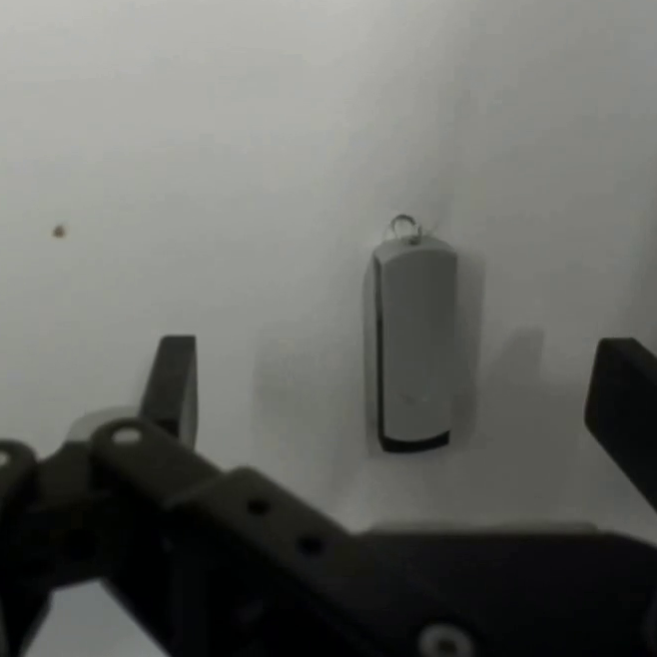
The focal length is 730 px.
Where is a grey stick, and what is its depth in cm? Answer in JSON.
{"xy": [417, 342], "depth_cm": 17.0}
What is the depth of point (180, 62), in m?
0.150
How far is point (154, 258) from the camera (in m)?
0.164
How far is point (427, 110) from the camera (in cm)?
15.7
